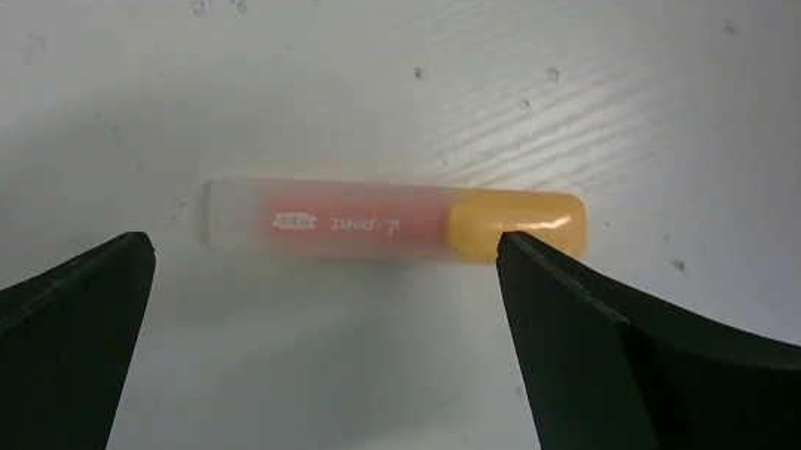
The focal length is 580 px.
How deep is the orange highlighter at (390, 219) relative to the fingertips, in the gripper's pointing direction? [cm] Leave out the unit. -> 2.6
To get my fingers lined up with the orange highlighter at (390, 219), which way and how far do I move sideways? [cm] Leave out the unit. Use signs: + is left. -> -2.0
